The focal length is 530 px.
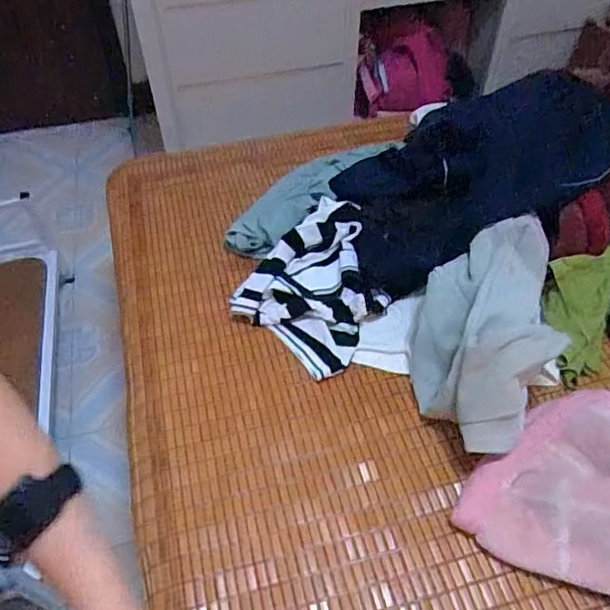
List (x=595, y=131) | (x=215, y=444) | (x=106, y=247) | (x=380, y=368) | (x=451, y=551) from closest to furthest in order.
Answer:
(x=451, y=551), (x=215, y=444), (x=380, y=368), (x=595, y=131), (x=106, y=247)

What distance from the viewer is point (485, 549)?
759 millimetres

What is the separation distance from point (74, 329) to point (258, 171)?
79.6 cm

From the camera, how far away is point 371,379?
0.933m

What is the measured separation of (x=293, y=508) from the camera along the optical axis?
79.2 cm

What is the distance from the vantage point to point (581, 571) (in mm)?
714

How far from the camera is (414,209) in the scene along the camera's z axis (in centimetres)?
112.4

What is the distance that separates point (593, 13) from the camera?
2.132 m

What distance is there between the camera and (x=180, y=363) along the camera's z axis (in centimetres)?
94.8

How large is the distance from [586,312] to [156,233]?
0.879m

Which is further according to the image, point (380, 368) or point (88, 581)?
point (380, 368)

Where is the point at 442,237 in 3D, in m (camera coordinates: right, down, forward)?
(0.273, -0.136, 1.078)

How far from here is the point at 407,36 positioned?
2.206 metres

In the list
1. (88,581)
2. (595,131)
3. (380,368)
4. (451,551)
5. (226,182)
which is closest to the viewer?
(88,581)

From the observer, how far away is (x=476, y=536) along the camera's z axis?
0.768 meters

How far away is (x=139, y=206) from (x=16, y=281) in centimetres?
49.8

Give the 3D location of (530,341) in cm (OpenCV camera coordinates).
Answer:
(31.1, 5.0, 75.7)

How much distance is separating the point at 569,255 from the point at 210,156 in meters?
0.852

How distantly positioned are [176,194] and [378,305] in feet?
1.966

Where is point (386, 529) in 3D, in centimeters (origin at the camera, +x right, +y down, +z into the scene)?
(11.5, 31.9, 78.2)

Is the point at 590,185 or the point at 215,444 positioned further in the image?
the point at 590,185

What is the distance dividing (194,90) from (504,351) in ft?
5.489
